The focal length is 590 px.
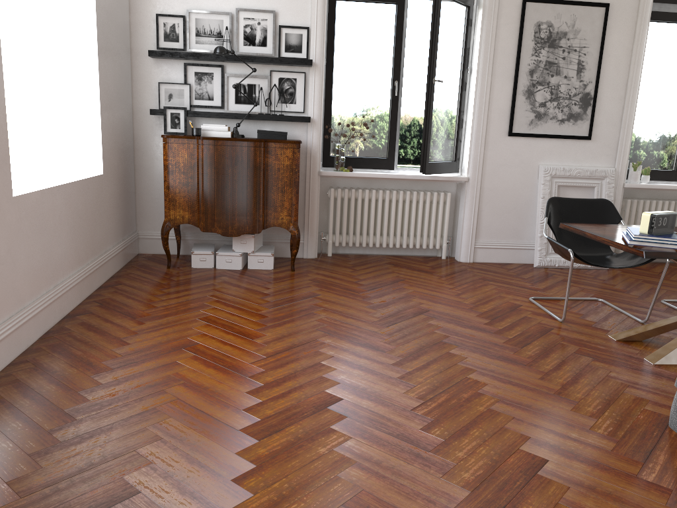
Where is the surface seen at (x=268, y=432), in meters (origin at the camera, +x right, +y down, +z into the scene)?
(-0.31, 0.73, 2.59)

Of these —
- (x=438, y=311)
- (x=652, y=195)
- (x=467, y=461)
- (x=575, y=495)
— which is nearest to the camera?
(x=575, y=495)

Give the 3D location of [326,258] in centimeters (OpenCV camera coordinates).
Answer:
(-13, -8, 613)

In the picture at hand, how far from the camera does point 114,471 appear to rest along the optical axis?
2.25 meters

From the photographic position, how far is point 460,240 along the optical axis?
6.26m

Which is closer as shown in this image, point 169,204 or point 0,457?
point 0,457

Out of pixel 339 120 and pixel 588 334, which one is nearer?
pixel 588 334

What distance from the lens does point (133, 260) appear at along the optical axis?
567cm

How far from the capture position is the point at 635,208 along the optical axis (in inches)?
254

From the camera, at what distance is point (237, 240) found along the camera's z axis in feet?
18.0

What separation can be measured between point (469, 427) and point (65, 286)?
2.82 m

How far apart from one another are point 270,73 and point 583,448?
4425 mm

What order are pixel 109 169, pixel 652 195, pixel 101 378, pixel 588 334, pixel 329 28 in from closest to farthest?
1. pixel 101 378
2. pixel 588 334
3. pixel 109 169
4. pixel 329 28
5. pixel 652 195

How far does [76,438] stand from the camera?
2.47 meters

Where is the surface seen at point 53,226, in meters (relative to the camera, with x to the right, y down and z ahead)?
(-1.84, -0.26, 3.78)

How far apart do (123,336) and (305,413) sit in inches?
58.9

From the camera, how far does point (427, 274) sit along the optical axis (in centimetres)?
564

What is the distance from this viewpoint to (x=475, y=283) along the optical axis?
17.7 ft

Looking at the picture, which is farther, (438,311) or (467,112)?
(467,112)

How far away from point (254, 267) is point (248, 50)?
6.79 feet

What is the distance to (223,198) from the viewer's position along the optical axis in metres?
5.24

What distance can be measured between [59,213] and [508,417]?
10.1 ft

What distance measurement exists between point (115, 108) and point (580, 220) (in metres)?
4.04
